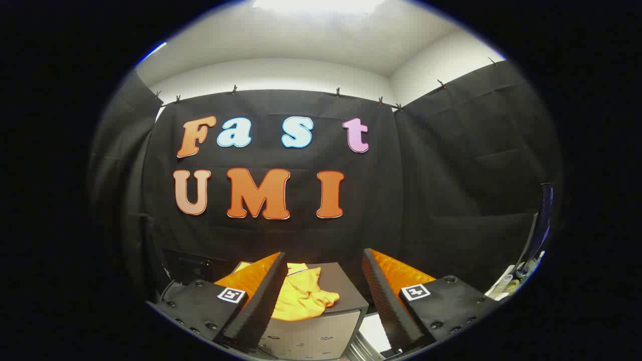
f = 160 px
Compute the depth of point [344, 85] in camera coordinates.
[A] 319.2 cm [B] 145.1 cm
B
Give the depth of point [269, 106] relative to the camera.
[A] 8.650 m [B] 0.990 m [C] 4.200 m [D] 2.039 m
B
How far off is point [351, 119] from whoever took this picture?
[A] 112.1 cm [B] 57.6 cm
A
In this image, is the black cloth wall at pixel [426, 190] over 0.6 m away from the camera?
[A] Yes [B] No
A
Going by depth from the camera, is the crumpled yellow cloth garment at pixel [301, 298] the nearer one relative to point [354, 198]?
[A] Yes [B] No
A
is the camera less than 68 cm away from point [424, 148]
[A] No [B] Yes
A
